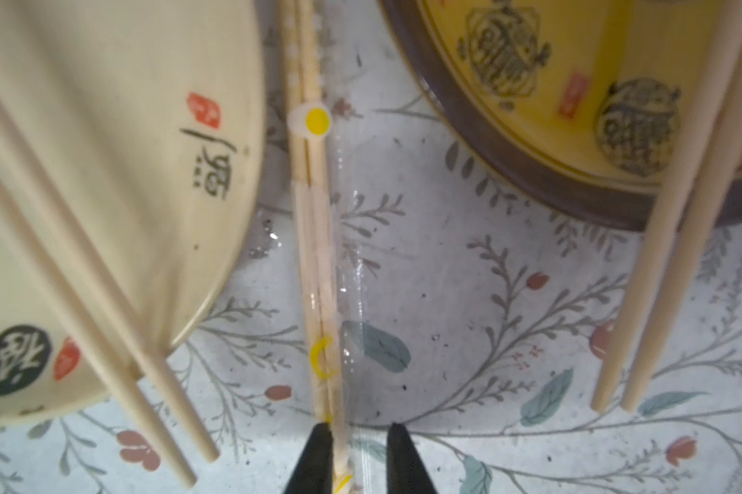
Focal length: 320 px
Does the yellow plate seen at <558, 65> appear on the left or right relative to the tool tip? right
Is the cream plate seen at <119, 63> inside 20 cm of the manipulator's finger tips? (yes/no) yes
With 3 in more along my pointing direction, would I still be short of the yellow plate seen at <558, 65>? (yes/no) no
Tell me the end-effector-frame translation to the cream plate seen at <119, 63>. 5.7 cm left / 9.2 cm up / 2.4 cm forward
